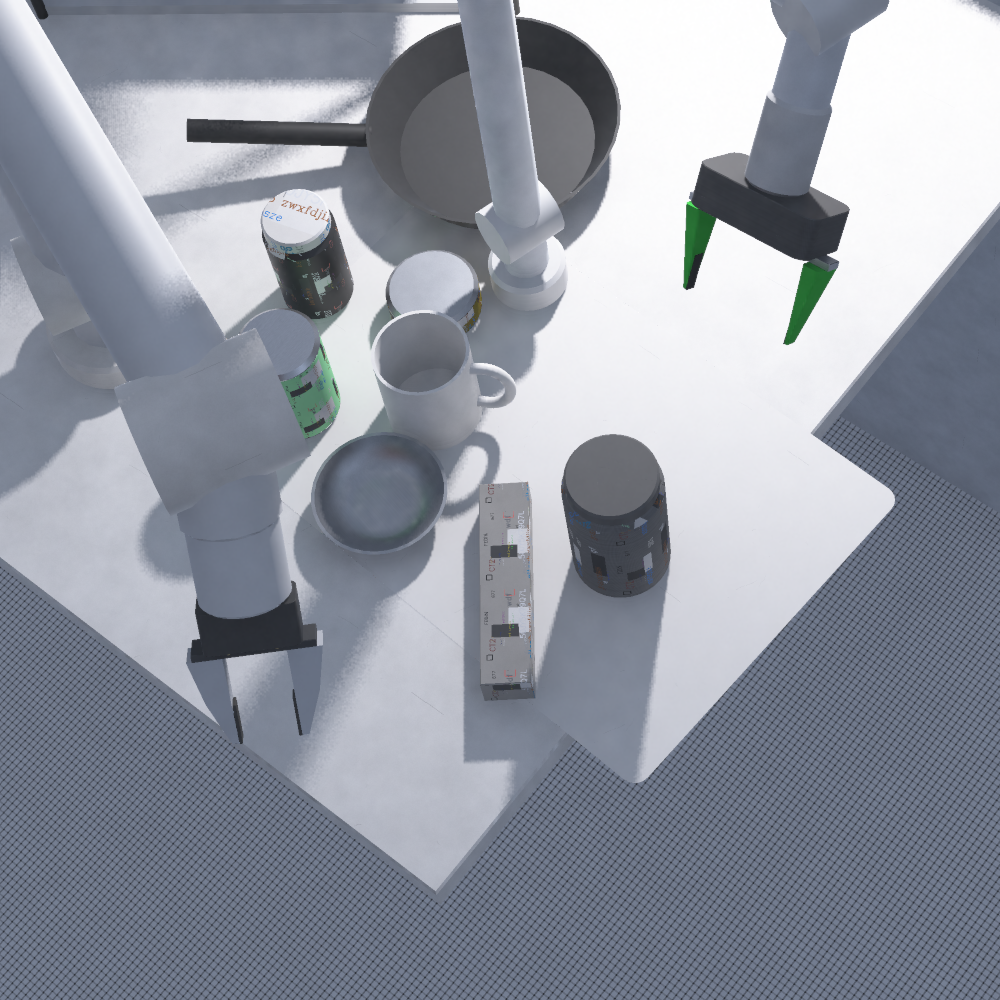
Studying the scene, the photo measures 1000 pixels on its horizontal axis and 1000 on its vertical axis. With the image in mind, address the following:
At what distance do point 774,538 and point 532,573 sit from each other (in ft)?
0.681

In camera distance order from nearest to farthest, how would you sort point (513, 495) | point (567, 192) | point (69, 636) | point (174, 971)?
point (513, 495), point (567, 192), point (174, 971), point (69, 636)

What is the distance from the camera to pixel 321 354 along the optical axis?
6.137 feet

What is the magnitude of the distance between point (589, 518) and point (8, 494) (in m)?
0.561

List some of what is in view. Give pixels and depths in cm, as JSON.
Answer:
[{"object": "mug", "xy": [427, 365], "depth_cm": 195.3}, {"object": "bowl", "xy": [379, 493], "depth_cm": 190.6}]

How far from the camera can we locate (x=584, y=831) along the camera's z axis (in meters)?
2.742

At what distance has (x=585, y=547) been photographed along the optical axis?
5.801 ft

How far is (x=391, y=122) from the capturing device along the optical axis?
207.2cm

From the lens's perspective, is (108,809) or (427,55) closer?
(427,55)

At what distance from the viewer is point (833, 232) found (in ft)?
4.949

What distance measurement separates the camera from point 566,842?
8.982 ft

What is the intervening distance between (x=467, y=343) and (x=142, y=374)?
19.10 inches

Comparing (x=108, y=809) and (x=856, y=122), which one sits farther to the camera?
(x=108, y=809)

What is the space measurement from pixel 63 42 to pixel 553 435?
2.249 ft

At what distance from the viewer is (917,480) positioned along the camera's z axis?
2.917 metres

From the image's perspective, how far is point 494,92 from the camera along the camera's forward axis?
67.49 inches

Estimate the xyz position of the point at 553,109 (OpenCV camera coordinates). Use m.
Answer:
(0.051, -0.373, 2.078)

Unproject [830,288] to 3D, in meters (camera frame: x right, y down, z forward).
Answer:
(0.297, -0.190, 1.958)
